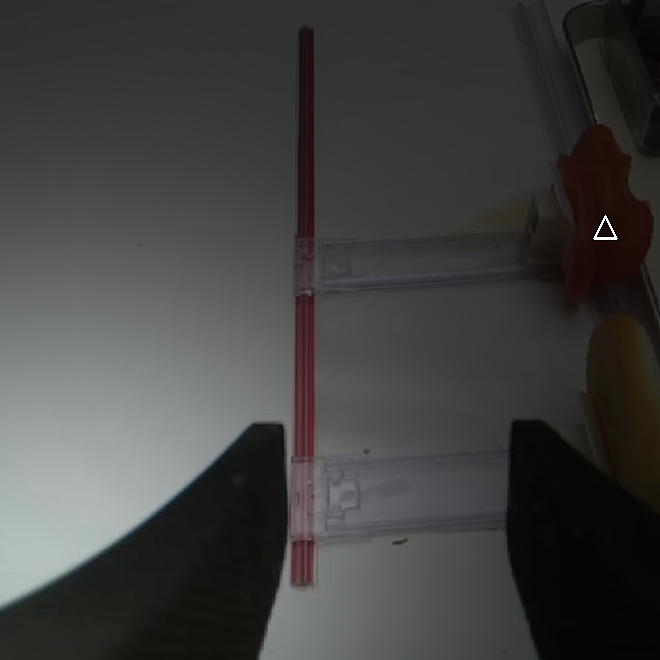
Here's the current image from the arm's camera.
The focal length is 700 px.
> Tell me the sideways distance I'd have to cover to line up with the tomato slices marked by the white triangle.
Right by 11.1 centimetres
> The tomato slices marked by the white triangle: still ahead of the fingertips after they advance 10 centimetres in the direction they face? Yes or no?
Yes
